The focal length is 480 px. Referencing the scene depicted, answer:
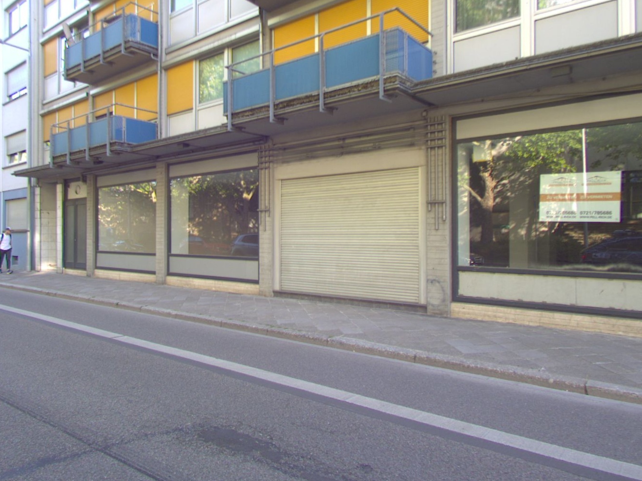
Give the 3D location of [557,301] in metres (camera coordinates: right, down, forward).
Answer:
(3.52, 0.88, 7.67)

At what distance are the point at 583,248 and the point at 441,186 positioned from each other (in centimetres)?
1333

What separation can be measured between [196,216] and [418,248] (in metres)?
12.2

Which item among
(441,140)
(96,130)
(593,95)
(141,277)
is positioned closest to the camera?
(593,95)

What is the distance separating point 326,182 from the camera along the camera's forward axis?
9.94m

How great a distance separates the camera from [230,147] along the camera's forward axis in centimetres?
1121

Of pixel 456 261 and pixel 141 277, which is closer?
pixel 456 261

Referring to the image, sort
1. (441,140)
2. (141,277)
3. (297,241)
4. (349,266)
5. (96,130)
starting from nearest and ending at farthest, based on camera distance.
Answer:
(441,140), (349,266), (297,241), (96,130), (141,277)

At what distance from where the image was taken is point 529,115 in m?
7.77

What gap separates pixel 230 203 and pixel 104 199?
5978 mm

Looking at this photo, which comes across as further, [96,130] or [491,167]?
[491,167]

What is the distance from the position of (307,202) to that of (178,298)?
12.1ft

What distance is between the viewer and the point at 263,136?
1072 cm

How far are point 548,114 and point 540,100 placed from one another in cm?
25

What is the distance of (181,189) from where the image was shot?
528 inches

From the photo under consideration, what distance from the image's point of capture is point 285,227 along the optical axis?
10.6 m

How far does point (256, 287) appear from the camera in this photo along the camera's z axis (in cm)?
1107

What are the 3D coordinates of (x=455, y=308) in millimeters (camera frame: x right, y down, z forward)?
(2239, 1119, 8410)

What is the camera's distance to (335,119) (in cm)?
935

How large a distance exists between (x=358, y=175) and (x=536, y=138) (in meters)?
3.09

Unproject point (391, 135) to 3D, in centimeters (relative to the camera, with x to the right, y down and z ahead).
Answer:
(127, -187, 887)

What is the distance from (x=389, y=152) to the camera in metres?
9.11

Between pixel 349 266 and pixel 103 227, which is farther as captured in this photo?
pixel 103 227
